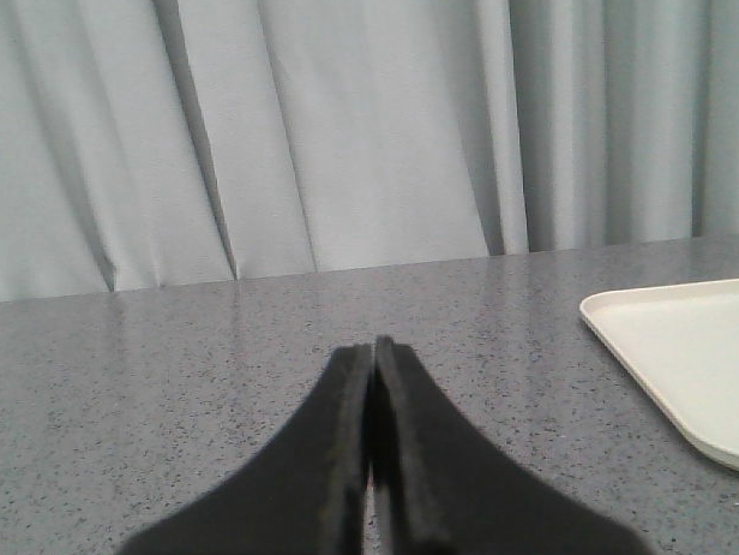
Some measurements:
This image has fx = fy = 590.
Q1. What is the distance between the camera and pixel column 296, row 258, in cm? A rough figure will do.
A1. Estimated at 64 cm.

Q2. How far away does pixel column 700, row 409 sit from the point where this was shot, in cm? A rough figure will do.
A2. Somewhere near 31 cm.

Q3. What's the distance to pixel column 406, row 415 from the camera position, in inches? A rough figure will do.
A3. Close to 3 in.

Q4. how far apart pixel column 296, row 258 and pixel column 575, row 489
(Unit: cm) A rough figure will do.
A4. ~43 cm

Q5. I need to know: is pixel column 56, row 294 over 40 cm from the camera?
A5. yes

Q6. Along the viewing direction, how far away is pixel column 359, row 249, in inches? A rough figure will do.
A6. I'd estimate 25 in.

